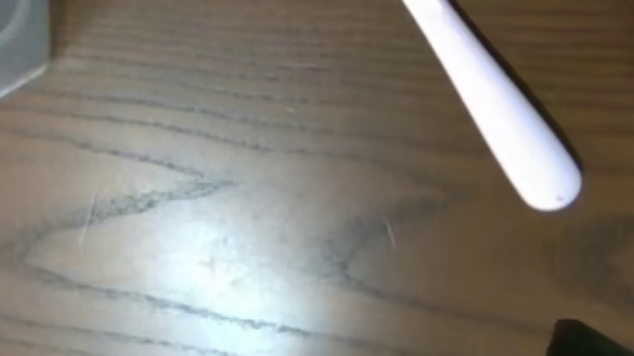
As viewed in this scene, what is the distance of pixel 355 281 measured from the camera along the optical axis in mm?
261

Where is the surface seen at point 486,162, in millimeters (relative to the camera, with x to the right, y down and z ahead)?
(63, -6, 243)

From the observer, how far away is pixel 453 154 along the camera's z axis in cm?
24.2

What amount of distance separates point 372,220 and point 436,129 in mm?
43

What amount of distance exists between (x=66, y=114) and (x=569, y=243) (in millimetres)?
203

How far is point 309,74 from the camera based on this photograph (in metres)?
0.23

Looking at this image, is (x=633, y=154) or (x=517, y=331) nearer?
(x=633, y=154)

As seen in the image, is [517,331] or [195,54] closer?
[195,54]

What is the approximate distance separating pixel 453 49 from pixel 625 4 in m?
0.06

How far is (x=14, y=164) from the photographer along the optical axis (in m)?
0.25

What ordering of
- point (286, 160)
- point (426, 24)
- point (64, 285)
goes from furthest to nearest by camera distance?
point (64, 285)
point (286, 160)
point (426, 24)

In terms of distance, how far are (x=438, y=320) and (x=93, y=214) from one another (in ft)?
0.49

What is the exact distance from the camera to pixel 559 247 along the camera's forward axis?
25.3 cm

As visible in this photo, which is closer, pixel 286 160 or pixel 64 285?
pixel 286 160

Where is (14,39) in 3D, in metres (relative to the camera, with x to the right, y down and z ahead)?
(-0.117, -0.054, 0.228)

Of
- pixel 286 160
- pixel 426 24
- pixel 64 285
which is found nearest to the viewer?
pixel 426 24

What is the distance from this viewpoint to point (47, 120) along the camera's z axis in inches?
9.58

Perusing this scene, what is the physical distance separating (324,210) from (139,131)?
0.263 ft

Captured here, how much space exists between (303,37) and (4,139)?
0.13 m

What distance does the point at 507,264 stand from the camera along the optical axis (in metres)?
0.26

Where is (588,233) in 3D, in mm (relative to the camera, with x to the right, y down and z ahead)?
(102, 21, 250)

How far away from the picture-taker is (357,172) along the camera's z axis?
0.25 meters

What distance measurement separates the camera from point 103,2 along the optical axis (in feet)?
0.75
